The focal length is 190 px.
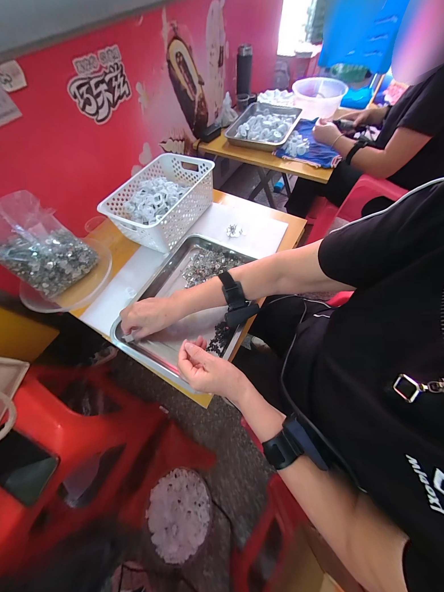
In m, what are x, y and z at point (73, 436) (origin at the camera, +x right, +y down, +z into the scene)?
(-0.351, 0.333, 0.448)

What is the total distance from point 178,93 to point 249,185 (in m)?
0.794

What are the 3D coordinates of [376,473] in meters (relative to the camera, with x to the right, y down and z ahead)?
(0.148, 0.169, 0.181)

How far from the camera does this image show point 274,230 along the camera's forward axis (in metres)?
0.601

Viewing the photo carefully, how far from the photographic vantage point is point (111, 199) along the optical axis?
55.1 centimetres

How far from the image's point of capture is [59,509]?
56.8cm

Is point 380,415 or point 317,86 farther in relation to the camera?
point 317,86

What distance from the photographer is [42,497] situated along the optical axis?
1.317 feet

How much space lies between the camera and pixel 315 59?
1032 mm

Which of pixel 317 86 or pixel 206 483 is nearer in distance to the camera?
pixel 206 483

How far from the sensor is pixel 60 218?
639 millimetres

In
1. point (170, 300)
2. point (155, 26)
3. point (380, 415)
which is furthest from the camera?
point (155, 26)

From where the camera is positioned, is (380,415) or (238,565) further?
(238,565)

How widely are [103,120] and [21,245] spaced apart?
41.2 cm

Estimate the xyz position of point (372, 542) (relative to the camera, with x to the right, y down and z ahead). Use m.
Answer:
(0.158, 0.260, 0.200)

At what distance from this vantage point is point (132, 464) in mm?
674

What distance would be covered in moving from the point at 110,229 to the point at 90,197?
16.1 centimetres

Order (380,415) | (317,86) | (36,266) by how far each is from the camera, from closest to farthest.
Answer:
1. (380,415)
2. (36,266)
3. (317,86)

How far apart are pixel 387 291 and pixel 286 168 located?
729 millimetres

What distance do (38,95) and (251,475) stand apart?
4.259ft

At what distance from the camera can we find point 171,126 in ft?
2.341

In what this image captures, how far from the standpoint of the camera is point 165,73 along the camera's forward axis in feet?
1.990

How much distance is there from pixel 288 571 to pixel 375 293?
0.640 metres
